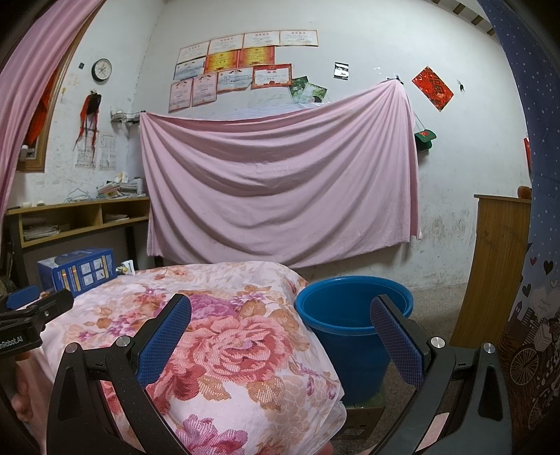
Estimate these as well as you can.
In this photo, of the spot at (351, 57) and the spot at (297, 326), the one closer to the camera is the spot at (297, 326).
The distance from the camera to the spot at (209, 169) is 1.24 m.
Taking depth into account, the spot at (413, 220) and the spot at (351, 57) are 1.22 m apart.
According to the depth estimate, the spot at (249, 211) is 1.27 m from the camera.
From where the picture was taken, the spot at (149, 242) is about 1.26 m away.
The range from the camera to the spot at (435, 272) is 1.26 m.
